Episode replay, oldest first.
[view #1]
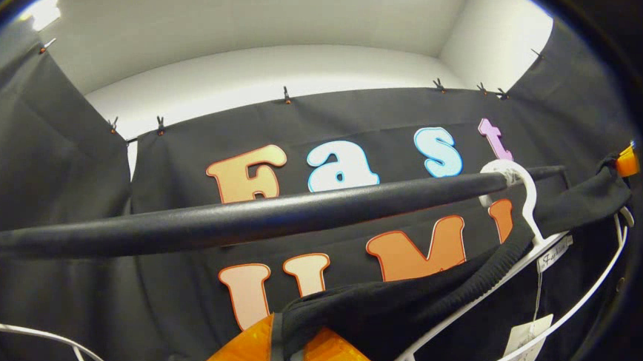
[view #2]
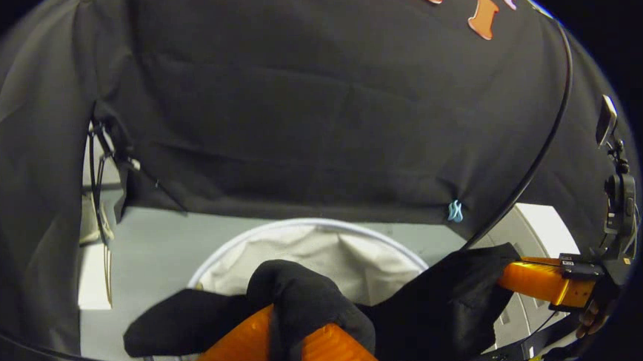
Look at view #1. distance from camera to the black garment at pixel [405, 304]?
11.7 centimetres.

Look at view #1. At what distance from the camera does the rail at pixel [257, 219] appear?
7.7 centimetres.

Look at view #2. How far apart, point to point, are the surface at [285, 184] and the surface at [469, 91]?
78.8 centimetres.

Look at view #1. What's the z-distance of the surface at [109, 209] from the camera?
50.3 centimetres.

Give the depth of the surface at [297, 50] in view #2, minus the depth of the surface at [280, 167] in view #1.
-21.1 centimetres.

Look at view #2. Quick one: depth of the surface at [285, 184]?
88.0 centimetres.

